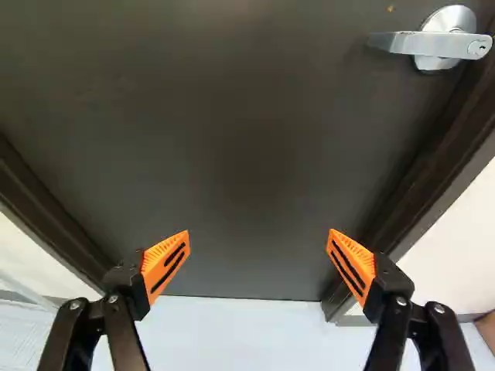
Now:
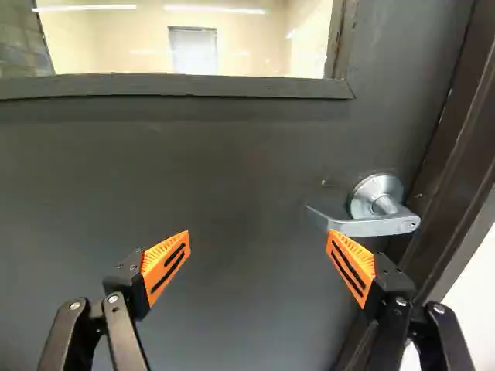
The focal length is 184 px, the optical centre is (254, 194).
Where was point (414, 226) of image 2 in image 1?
[484, 50]
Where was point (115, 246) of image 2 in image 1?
[177, 78]
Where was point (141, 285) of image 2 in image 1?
on the gripper
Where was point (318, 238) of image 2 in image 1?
[370, 92]
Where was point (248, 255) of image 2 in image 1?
[295, 106]
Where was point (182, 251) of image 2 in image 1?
on the gripper
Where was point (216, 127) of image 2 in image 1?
out of view
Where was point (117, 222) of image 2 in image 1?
[180, 48]
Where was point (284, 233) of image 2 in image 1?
[336, 79]
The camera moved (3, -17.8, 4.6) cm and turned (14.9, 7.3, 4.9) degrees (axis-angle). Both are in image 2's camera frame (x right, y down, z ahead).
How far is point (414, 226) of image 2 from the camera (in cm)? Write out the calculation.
In image 1: (484, 50)
Lens distortion: too large to triangulate
Depth by eye ≈ 23.8 cm
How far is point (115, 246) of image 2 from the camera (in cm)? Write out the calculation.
In image 1: (177, 78)
Lens distortion: small
Corrected for the turn = (177, 78) rotated by (-14.9, -7.3, -4.9) degrees = (151, 139)
Disparity in y = 139 - 246 = -107 px
Pixels from centre = 139 - 194 = -55 px
Depth = (focal length * move down - pixels from centre * move ahead) / disparity = (184 * (-17.8) - (-55) * 4.6) / (-107) = (-3275.2 - (-253)) / (-107) = -3022.2 / (-107) = 28.2 cm
